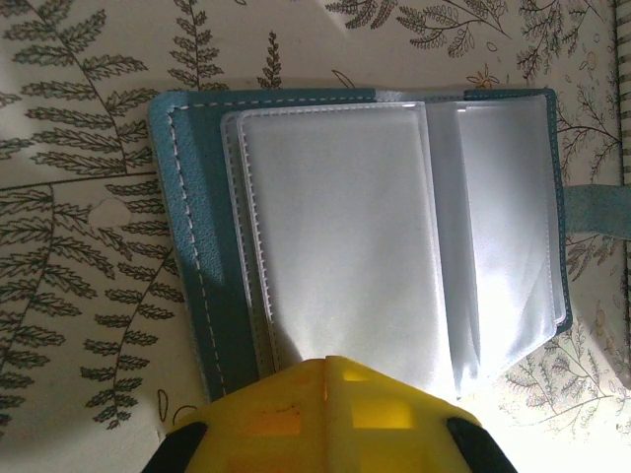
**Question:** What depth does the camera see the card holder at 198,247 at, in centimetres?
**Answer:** Approx. 8.2 cm.

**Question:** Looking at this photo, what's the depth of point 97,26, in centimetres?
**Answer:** Approx. 7.4 cm.

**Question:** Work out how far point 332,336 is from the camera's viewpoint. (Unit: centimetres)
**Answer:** Approx. 9.9 cm.

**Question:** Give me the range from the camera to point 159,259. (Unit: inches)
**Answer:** Approx. 3.2 in.

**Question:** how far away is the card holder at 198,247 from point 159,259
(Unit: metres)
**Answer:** Approx. 0.009 m.

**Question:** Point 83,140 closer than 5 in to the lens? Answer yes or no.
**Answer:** Yes.

